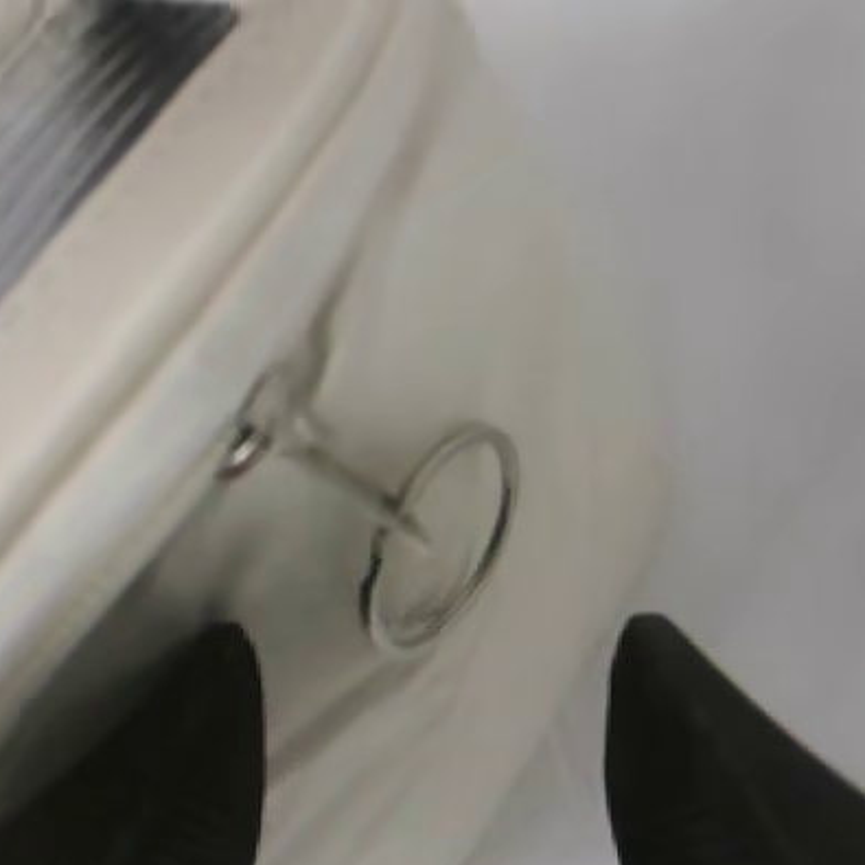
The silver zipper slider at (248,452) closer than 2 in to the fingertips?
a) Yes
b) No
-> a)
